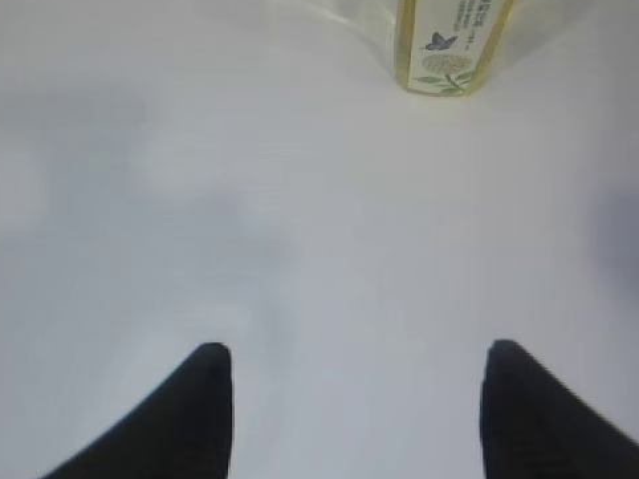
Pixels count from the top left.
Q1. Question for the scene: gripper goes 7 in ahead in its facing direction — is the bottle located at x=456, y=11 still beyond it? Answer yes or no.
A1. Yes

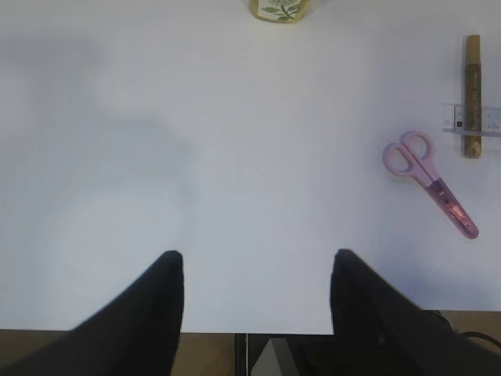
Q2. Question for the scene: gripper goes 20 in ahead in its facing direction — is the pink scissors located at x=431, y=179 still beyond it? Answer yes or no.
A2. No

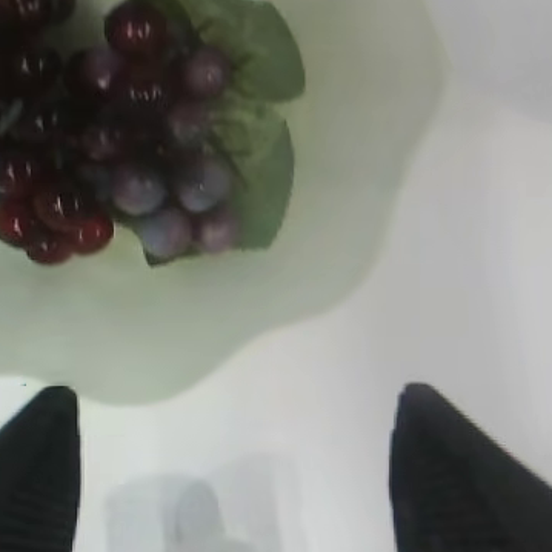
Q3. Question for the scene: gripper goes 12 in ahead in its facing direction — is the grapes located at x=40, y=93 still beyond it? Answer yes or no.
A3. No

